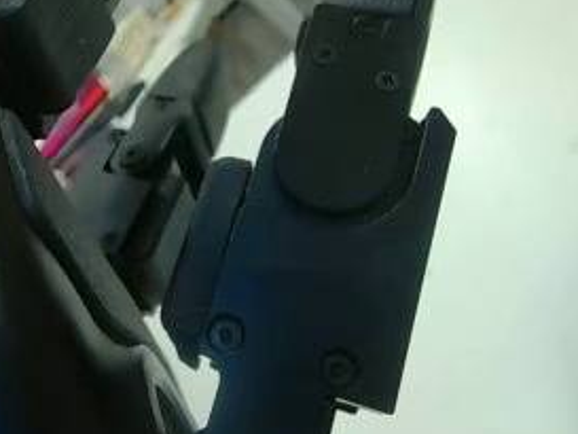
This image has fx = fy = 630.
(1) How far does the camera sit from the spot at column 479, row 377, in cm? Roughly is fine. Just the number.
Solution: 22
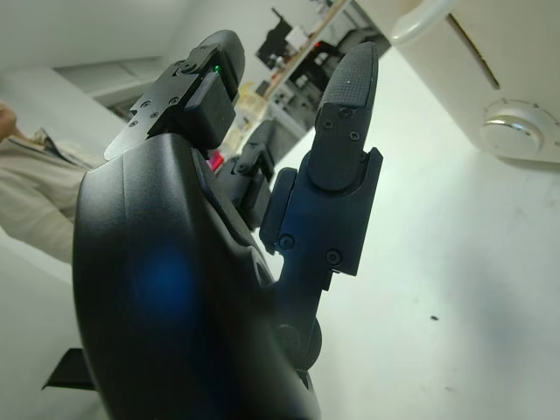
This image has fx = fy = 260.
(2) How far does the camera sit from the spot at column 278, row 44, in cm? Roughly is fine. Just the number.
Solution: 290
